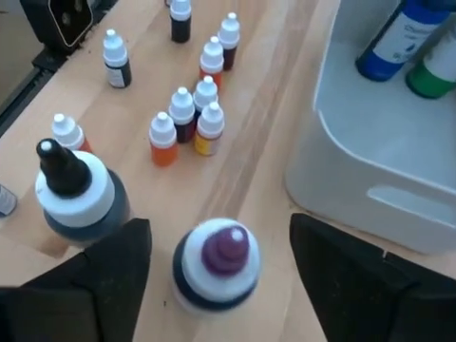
Operator: What's the lateral misalignment of the pale grey plastic tray located at (343, 180) relative to the jaws, in cm? Format: JSON Count left as positive.
Robot: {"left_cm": -7.1}
Operator: If I'm the end effector, what's the offset to the blue bottle located at (401, 38) from my fingertips, in cm? Format: JSON Use signs: + is left and down and forward.
Robot: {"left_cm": -14.5, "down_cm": -6.9, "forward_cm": 15.5}
Operator: find the forward offset of the pale grey plastic tray located at (343, 180) from the fingertips along the gripper's axis
In cm, please. Format: JSON
Robot: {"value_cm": 6.0}
Operator: With 8.3 cm more along my pointing direction, would I still be short of the small white-capped dropper bottles located at (190, 120)? Format: JSON
Robot: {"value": true}
Operator: To aim straight at the small white-capped dropper bottles located at (190, 120), how far up or down in the gripper's own frame should the gripper travel, in cm? Format: JSON Count down as positive.
Robot: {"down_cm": -1.4}
Operator: Specify the displacement of the fingertips to the green bottle located at (452, 52), resolved along the gripper's left-right, up-down and forward-back axes. In cm, please. Format: JSON Count left and down and forward as positive.
Robot: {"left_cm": -18.3, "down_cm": -5.9, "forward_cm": 15.0}
